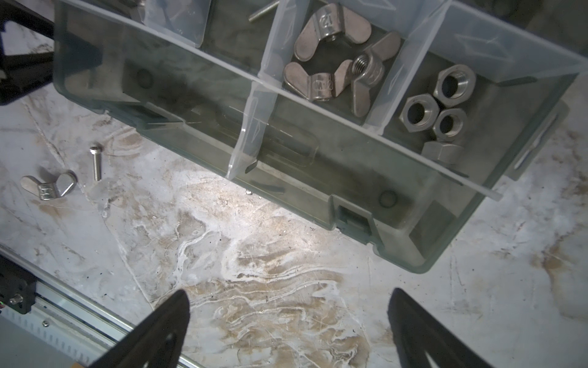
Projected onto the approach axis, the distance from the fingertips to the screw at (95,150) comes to 15 centimeters.
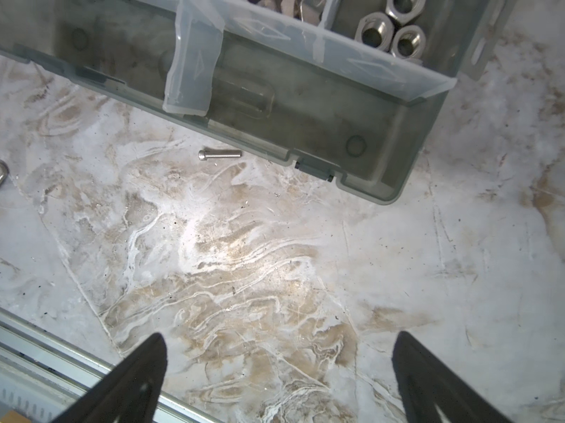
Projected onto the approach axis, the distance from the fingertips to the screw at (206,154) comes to 14 centimeters.
